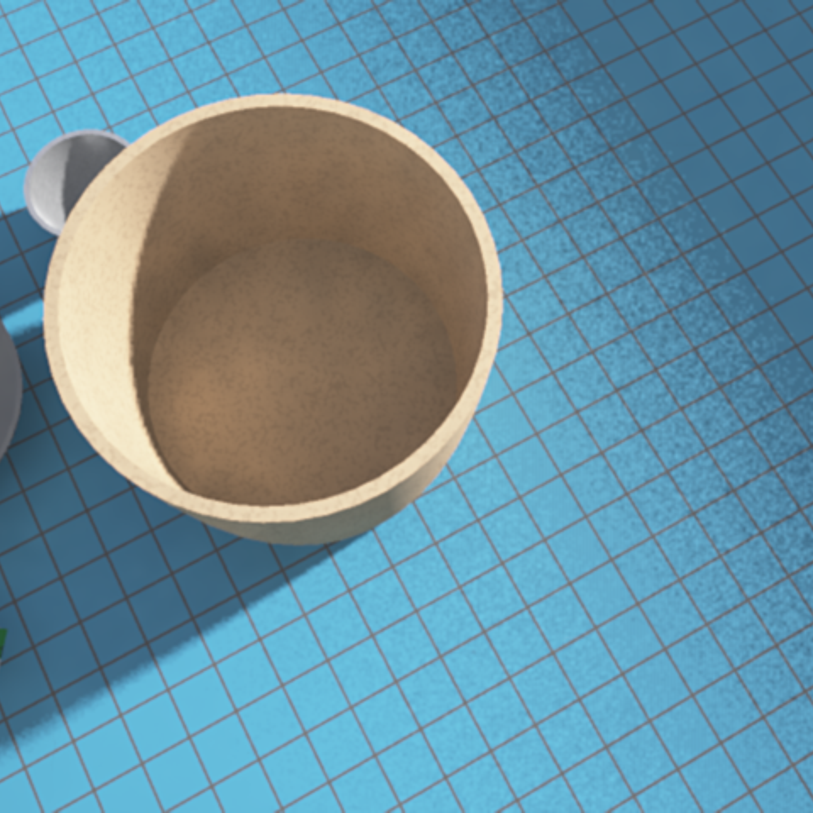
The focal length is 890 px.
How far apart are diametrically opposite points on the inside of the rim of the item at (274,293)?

140 mm

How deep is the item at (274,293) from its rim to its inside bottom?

97 mm

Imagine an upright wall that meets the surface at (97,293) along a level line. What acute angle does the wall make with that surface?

1°

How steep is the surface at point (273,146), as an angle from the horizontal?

89°

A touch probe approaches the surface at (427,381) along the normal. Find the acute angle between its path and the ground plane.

90°

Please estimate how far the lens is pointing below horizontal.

75°

